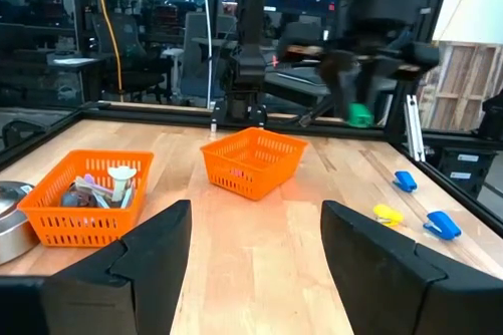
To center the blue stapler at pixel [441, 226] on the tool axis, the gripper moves 269 mm right and 170 mm down.
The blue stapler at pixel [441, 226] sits 414 mm from the gripper's fingertips.
